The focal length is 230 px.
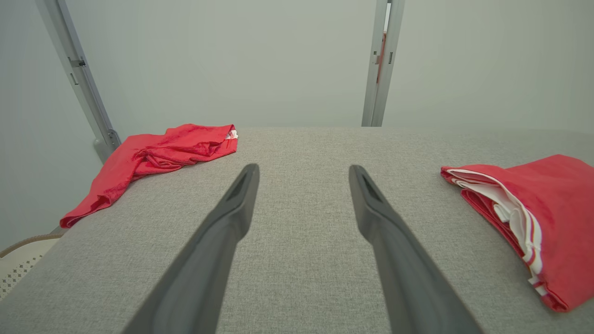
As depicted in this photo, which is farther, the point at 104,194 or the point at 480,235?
the point at 104,194

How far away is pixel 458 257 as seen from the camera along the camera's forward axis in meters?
0.224

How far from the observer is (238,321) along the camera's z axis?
0.186 metres

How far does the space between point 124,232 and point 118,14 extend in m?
0.778

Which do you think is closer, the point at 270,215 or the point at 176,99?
the point at 270,215

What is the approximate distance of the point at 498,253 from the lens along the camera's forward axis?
0.739ft

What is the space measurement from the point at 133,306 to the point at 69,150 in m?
0.763

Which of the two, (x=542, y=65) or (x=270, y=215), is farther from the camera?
(x=542, y=65)

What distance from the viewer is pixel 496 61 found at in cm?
71.0

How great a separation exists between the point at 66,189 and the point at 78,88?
327 mm

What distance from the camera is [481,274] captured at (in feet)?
0.685

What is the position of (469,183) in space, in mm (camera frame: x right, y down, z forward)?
(221, 32, 283)

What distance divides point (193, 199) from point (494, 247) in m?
0.361

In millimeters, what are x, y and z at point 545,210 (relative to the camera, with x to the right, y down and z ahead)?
(255, 54, 219)

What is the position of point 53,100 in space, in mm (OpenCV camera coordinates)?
(-718, -171, 629)

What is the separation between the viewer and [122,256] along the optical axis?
0.235 m

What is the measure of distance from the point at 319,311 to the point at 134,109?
0.967 m

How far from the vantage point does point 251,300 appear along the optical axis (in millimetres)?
199

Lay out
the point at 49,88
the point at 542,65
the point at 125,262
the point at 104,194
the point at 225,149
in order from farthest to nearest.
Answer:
the point at 542,65 → the point at 49,88 → the point at 225,149 → the point at 104,194 → the point at 125,262

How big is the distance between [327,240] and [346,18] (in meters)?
0.679

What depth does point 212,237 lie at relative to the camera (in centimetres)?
6.8

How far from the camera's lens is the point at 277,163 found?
37.0 centimetres

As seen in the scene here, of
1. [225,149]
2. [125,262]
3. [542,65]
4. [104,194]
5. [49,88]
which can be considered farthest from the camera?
[542,65]
